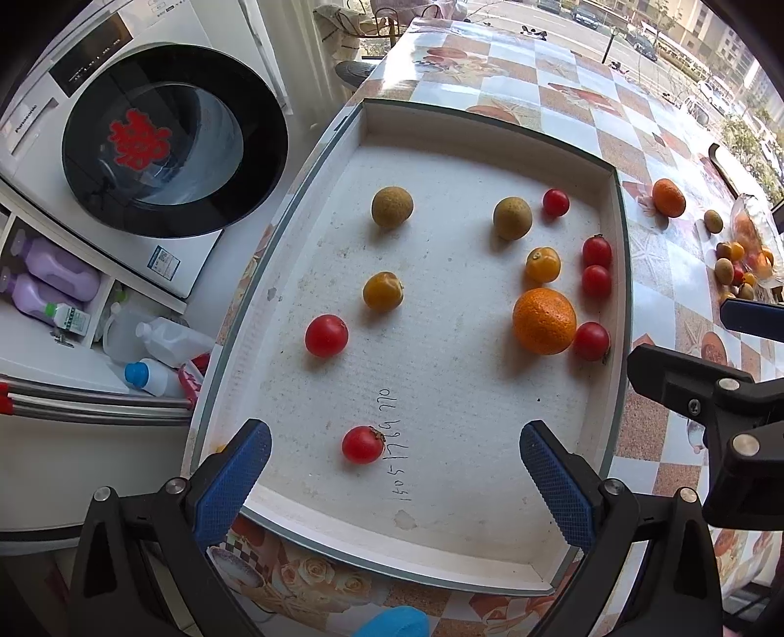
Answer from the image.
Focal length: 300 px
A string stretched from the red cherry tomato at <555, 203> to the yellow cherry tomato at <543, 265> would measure 5.9 cm.
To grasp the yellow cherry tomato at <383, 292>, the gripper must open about 2.2 cm.
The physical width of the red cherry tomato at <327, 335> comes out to 2.3 cm.
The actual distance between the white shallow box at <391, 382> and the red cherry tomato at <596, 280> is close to 14.4 cm.
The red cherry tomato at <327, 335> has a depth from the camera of 15.5 cm.
